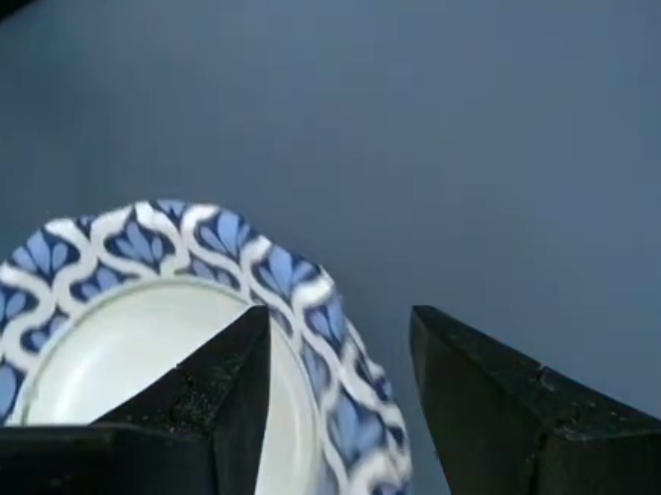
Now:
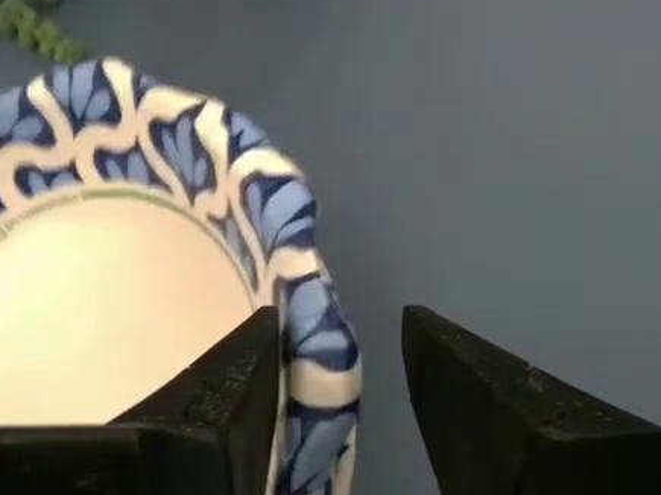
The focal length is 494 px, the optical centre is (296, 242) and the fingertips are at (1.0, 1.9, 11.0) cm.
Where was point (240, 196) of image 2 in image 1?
[197, 240]
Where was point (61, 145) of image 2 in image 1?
[44, 300]
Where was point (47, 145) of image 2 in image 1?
[34, 306]
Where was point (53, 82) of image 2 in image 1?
[18, 262]
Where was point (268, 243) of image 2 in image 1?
[233, 252]
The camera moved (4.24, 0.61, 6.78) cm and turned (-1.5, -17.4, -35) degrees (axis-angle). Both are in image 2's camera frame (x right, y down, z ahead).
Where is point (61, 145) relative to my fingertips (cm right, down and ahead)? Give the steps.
Match in image 1: (44, 300)
Lens distortion: small
Corrected for the turn = (44, 300) rotated by (1.5, 17.4, 35) degrees = (219, 185)
Disparity in x = 219 − 61 = 158 px
Pixels from centre = 219 − 296 = -77 px
Depth = (focal length × move right − pixels from centre × move ahead) / disparity = (494 × 4.24 − (-77) × 6.78) / 158 = (2094.56 − (-522.06)) / 158 = 2616.62 / 158 = 16.6 cm
Right of the camera = (x − centre x) × depth / focal length = (61 − 296) × 16.6 / 494 = -7.9 cm
Down from the camera = (y − centre y) × depth / focal length = (145 − 242) × 16.6 / 494 = -3.3 cm
Offset = (right, down, depth) − fingertips = (-7.9, -3.3, 16.6) − (1.0, 1.9, 11.0) = (-8.9, -5.2, 5.6) cm
Between the fingers? no
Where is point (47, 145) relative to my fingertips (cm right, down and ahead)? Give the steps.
Match in image 1: (34, 306)
Lens distortion: small
Corrected for the turn = (34, 306) rotated by (1.5, 17.4, 35) degrees = (209, 184)
Disparity in x = 209 − 47 = 162 px
Pixels from centre = 209 − 296 = -87 px
Depth = (focal length × move right − pixels from centre × move ahead) / disparity = (494 × 4.24 − (-87) × 6.78) / 162 = (2094.56 − (-589.86)) / 162 = 2684.42 / 162 = 16.6 cm
Right of the camera = (x − centre x) × depth / focal length = (47 − 296) × 16.6 / 494 = -8.4 cm
Down from the camera = (y − centre y) × depth / focal length = (145 − 242) × 16.6 / 494 = -3.3 cm
Offset = (right, down, depth) − fingertips = (-8.4, -3.3, 16.6) − (1.0, 1.9, 11.0) = (-9.4, -5.2, 5.6) cm
Between the fingers? no
